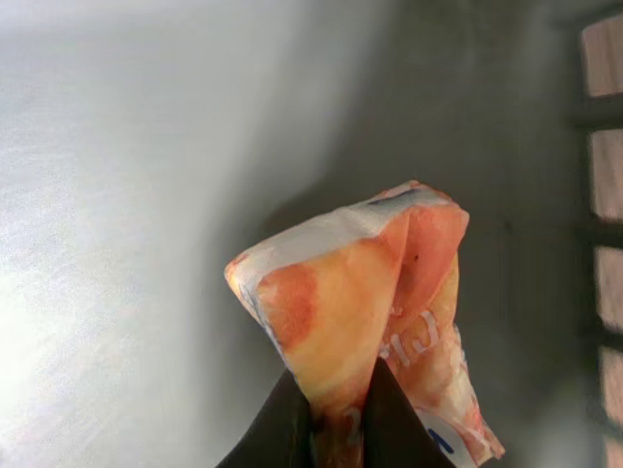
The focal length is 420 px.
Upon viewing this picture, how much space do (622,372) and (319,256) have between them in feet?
0.382

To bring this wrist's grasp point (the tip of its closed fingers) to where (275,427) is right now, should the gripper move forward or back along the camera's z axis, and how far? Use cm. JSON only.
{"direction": "back", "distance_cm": 2.9}

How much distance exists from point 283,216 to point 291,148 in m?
0.018

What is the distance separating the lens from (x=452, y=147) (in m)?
0.121

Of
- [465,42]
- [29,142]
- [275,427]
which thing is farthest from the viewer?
[465,42]

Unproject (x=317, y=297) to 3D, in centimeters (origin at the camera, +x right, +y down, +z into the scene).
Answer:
(0.1, 1.1, 7.5)

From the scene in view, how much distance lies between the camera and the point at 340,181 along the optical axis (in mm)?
115

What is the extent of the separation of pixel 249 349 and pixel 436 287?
53mm

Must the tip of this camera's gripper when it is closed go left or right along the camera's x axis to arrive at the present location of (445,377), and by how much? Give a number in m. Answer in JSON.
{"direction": "right", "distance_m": 0.030}

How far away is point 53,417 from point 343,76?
0.371 feet

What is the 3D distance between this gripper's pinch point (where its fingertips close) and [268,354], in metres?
0.027

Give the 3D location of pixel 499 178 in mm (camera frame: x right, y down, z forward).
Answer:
(57, -17, 124)

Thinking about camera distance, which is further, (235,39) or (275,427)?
(235,39)

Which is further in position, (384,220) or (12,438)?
(12,438)

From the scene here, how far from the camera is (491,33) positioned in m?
0.117

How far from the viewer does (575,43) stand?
0.369 ft

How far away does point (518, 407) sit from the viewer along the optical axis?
0.145m

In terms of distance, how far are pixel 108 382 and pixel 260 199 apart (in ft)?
0.198

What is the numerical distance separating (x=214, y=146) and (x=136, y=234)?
0.029 metres

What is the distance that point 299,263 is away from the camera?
0.076 metres

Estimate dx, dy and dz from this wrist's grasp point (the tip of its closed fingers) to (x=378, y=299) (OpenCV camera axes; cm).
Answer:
(1.0, -2.2, -1.6)

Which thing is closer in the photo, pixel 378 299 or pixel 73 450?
pixel 378 299

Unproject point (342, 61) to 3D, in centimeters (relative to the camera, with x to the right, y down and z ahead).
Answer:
(0.8, -4.5, 10.9)

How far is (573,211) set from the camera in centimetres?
12.4

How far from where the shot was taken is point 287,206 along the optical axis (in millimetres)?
112

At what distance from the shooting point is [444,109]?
0.388 feet

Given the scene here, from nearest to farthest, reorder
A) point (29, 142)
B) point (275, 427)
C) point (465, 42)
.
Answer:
point (275, 427), point (29, 142), point (465, 42)
